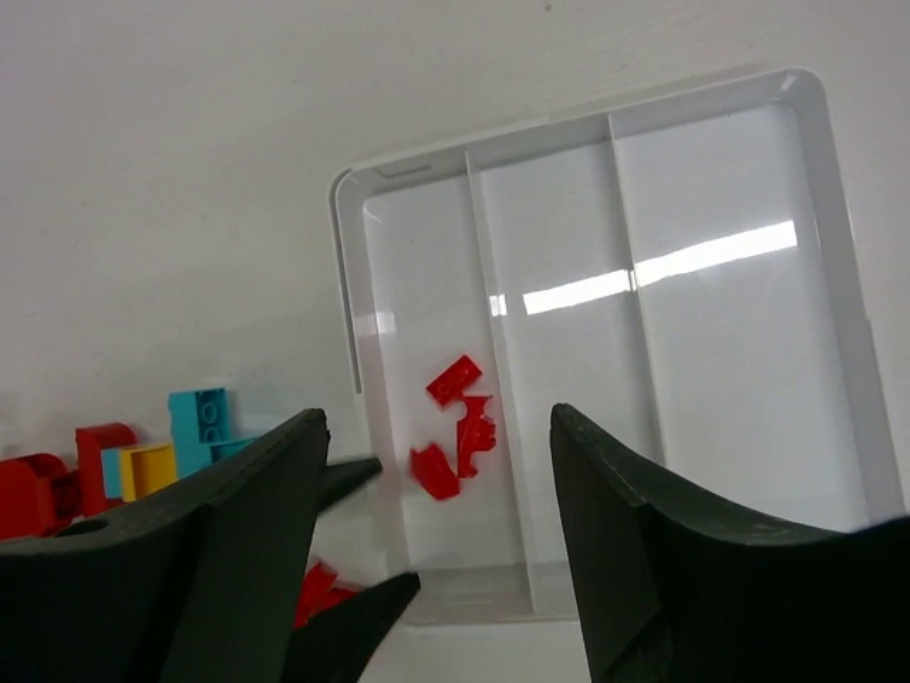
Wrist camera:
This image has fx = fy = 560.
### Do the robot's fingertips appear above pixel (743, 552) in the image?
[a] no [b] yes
[b] yes

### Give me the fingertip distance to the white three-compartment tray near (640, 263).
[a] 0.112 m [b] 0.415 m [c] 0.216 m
[c] 0.216 m

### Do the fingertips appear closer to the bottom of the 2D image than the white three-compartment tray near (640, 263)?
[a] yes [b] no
[a] yes

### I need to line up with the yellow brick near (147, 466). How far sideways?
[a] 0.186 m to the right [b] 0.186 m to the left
[b] 0.186 m to the left

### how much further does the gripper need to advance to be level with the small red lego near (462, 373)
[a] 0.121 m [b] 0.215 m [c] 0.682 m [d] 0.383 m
[a] 0.121 m

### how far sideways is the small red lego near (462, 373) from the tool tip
0.009 m to the right

